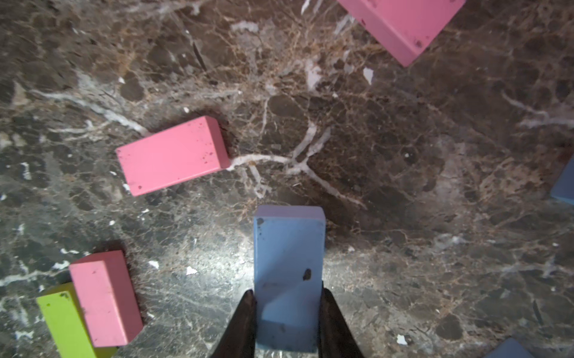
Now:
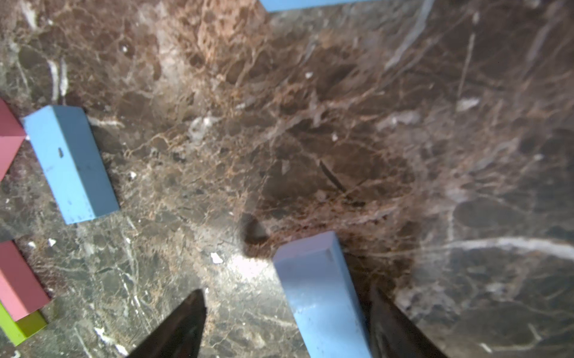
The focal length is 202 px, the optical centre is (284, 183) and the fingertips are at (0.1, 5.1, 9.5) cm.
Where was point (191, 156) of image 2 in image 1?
[424, 257]
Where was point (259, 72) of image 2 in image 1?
[518, 226]
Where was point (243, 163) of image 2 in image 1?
[470, 280]
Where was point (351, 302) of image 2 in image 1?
out of view
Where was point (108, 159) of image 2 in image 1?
[329, 226]
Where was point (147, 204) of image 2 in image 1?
[352, 277]
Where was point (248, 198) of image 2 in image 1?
[459, 305]
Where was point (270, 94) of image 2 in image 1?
[519, 243]
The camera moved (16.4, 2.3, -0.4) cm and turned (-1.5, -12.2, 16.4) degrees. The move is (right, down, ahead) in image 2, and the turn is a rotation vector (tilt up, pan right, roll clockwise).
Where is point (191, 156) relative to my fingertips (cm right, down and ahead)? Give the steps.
Same point in image 1: (424, 257)
Lens distortion: small
Corrected for the turn = (424, 257) rotated by (1.5, 12.2, -16.4) degrees = (518, 208)
Parallax in x = 518 − 191 = 327 px
Pixels from centre = 518 − 284 = 234 px
Depth = (focal length × move right − pixels from centre × move ahead) ÷ parallax = (202 × 16.4 − 234 × (-0.4)) ÷ 327 = (3312.8 − (-93.6)) ÷ 327 = 3406.4 ÷ 327 = 10.4 cm
Right of the camera = (x − centre x) × depth ÷ focal length = (191 − 284) × 10.4 ÷ 202 = -4.8 cm
Down from the camera = (y − centre y) × depth ÷ focal length = (156 − 183) × 10.4 ÷ 202 = -1.4 cm
Offset = (right, down, depth) − fingertips = (-4.8, -1.4, 10.4) − (0.1, 5.1, 9.5) = (-4.9, -6.5, 0.9) cm
Would closing now pinch that exact spot? no
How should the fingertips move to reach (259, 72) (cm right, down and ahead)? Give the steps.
Same point in image 1: (518, 226)
Lens distortion: small
Corrected for the turn = (518, 226) rotated by (1.5, 12.2, -16.4) degrees = (657, 135)
Parallax in x = 657 − 259 = 398 px
Pixels from centre = 657 − 284 = 373 px
Depth = (focal length × move right − pixels from centre × move ahead) ÷ parallax = (202 × 16.4 − 373 × (-0.4)) ÷ 398 = (3312.8 − (-149.2)) ÷ 398 = 3462 ÷ 398 = 8.7 cm
Right of the camera ≈ -1.1 cm
Down from the camera ≈ -4.5 cm
Offset = (right, down, depth) − fingertips = (-1.1, -4.5, 8.7) − (0.1, 5.1, 9.5) = (-1.2, -9.6, -0.8) cm
Would closing now pinch that exact spot? no
